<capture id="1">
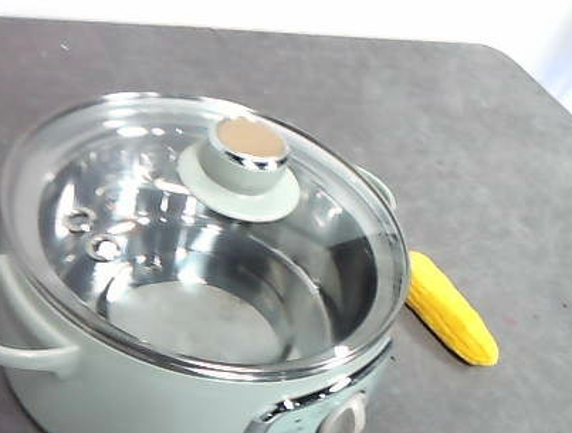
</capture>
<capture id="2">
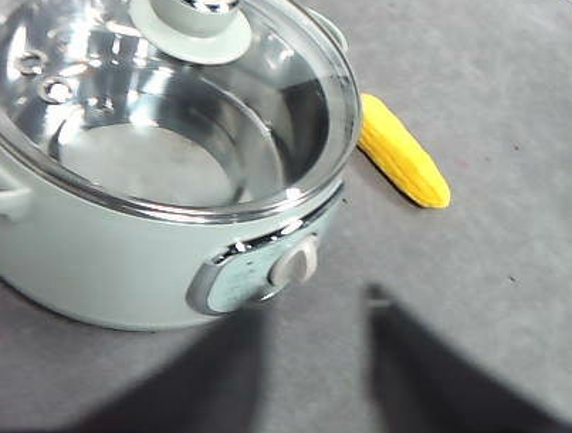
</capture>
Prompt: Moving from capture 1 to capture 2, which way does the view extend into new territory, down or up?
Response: Down

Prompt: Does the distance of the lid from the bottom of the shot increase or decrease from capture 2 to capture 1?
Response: Decrease

